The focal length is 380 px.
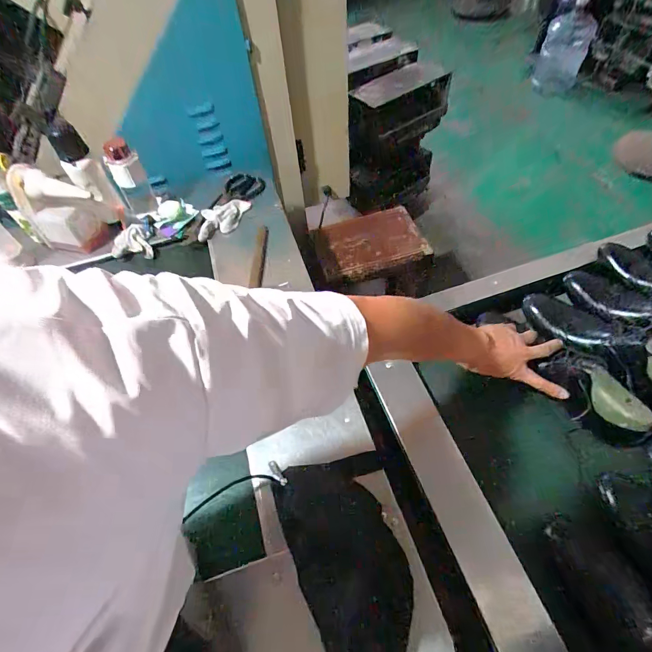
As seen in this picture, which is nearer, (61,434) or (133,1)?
(61,434)

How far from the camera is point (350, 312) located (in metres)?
0.34

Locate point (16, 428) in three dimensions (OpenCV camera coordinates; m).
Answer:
(-0.133, 0.044, 0.161)

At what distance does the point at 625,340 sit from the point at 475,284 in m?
0.29

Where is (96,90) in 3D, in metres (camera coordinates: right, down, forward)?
(-0.659, -0.674, 1.080)

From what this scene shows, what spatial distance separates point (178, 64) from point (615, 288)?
1.06m

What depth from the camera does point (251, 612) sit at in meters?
0.53

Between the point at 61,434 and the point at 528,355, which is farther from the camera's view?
the point at 528,355

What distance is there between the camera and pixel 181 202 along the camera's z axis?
998 millimetres

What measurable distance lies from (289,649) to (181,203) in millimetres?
964

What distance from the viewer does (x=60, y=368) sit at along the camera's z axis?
0.17m

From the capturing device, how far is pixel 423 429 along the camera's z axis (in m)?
0.64

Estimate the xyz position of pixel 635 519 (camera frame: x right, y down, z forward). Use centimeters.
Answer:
(43.1, 27.0, 52.5)

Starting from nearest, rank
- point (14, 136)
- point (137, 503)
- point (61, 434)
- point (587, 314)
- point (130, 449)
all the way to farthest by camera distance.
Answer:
point (61, 434) < point (130, 449) < point (137, 503) < point (587, 314) < point (14, 136)

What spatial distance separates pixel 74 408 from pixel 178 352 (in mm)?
52

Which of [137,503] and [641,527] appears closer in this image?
[137,503]

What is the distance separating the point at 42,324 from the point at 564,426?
684 mm

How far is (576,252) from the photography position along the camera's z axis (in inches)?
32.20

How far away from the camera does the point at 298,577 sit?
547 millimetres

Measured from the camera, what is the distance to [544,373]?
62.6 cm

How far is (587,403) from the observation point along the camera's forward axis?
59.4cm

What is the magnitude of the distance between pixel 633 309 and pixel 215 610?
86.1 cm

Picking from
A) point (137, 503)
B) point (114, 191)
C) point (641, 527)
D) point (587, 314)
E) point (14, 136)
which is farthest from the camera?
point (14, 136)
